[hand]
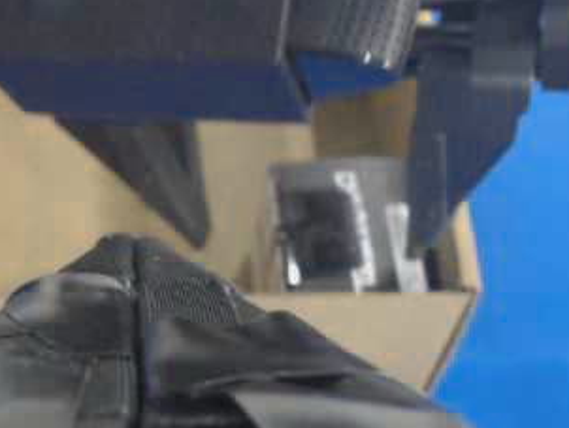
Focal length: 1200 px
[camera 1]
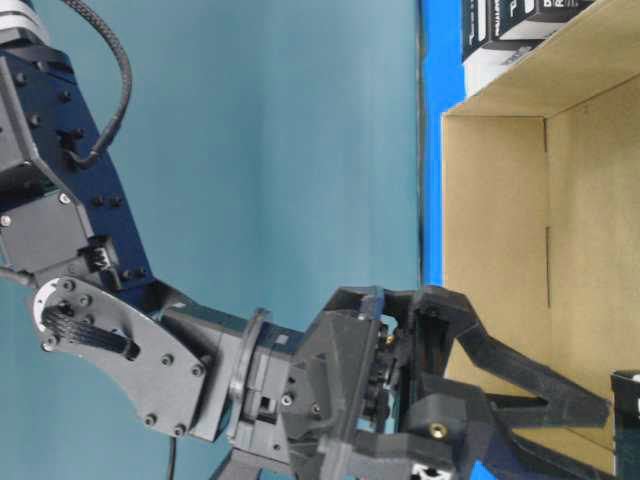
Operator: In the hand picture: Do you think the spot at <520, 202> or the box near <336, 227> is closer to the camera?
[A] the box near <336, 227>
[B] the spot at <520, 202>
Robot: [A] the box near <336, 227>
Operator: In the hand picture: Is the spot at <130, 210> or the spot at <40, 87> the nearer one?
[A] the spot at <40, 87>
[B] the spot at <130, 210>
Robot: [A] the spot at <40, 87>
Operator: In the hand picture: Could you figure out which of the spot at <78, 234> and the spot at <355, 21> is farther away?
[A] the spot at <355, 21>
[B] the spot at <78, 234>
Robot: [B] the spot at <78, 234>
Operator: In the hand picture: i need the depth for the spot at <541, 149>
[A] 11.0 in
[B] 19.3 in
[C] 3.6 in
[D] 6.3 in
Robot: [B] 19.3 in
